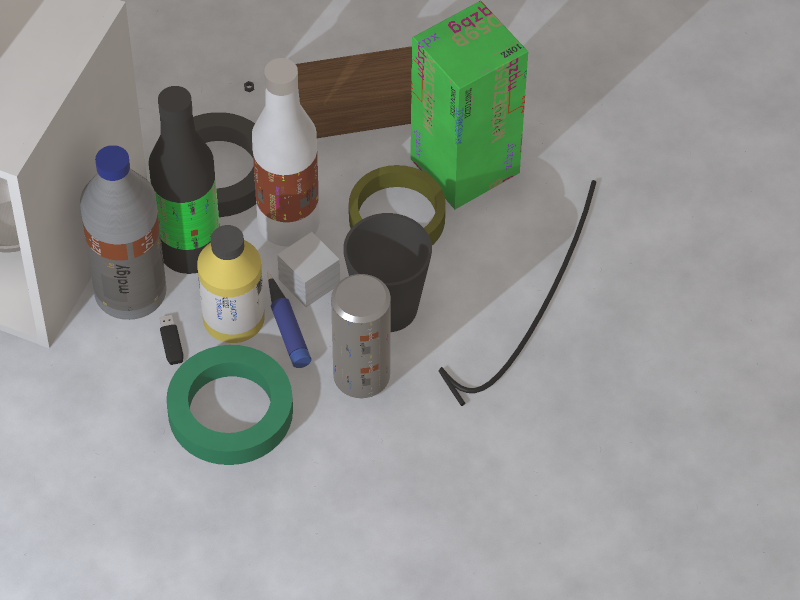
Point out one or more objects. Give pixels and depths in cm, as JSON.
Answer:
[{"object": "block", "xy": [308, 269], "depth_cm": 251.3}]

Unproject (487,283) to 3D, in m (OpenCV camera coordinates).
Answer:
(0.083, -0.016, 2.556)

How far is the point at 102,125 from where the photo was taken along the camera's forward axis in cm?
244.7

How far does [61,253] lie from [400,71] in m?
0.40

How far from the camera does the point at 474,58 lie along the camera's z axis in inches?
97.15

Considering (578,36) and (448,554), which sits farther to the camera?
(578,36)

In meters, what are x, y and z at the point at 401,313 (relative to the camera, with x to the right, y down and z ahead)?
(0.001, 0.013, 2.494)

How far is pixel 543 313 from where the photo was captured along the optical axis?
2533 millimetres

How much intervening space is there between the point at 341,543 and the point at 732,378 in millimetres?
403

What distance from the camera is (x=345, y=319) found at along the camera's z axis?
2376 millimetres

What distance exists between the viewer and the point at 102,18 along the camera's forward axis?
7.829 feet

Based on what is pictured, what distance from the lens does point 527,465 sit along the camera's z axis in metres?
2.44

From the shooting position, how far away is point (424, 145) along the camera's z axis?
2.59 meters

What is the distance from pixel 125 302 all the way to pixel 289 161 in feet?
0.68

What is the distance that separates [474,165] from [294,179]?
185mm

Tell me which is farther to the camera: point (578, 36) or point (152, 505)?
point (578, 36)

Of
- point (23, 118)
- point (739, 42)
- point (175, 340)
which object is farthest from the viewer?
point (739, 42)

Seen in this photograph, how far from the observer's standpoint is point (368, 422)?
2.47m
